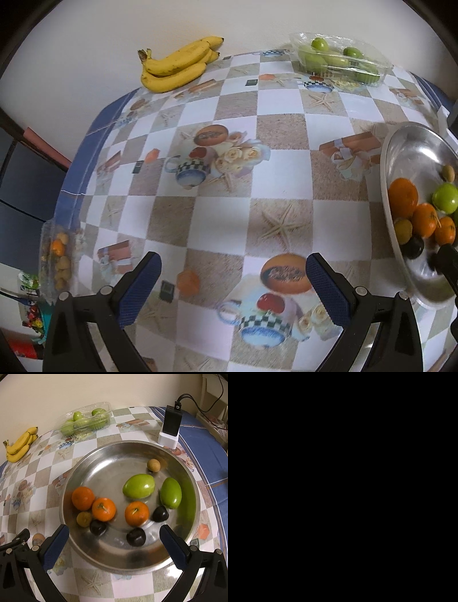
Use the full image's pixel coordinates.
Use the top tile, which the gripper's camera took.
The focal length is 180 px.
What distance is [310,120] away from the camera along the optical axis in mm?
201

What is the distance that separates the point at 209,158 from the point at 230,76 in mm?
205

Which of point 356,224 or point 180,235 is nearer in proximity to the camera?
point 356,224

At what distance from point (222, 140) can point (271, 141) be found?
6.7cm

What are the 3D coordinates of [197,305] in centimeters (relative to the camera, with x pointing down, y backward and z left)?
(11.2, -16.2, 3.7)

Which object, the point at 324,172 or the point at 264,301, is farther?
the point at 324,172

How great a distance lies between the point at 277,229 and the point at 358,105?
0.752 feet

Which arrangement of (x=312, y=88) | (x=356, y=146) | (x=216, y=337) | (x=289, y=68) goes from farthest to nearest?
(x=289, y=68) → (x=312, y=88) → (x=356, y=146) → (x=216, y=337)

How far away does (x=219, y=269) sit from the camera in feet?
0.564

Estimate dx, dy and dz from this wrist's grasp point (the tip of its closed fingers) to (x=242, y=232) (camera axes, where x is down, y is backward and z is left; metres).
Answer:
(-0.003, -0.049, -0.011)

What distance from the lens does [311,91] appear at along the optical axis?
0.713ft

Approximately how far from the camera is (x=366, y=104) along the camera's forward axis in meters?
0.184

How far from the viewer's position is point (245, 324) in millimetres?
142

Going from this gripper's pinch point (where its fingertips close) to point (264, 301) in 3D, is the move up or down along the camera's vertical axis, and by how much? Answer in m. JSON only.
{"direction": "down", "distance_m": 0.061}

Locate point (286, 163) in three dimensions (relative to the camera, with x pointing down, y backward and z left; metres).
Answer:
(-0.043, -0.191, -0.062)

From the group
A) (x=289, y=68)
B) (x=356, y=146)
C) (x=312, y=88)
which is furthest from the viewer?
(x=289, y=68)

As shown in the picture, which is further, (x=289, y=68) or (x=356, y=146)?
(x=289, y=68)

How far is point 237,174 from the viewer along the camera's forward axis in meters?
0.205

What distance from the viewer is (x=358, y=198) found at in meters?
0.153

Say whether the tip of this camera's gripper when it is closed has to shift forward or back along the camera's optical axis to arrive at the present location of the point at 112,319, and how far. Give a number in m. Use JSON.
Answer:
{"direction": "back", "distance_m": 0.086}

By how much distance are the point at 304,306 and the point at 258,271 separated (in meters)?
0.059

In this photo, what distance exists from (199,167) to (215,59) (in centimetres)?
33.9

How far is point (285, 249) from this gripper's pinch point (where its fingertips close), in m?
0.062

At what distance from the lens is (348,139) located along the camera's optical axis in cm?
17.7

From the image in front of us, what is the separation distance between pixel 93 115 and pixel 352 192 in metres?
0.919

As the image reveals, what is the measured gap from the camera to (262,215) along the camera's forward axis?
18.0 cm

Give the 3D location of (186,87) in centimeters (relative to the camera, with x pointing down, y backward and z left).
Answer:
(-25.0, -31.9, 9.9)
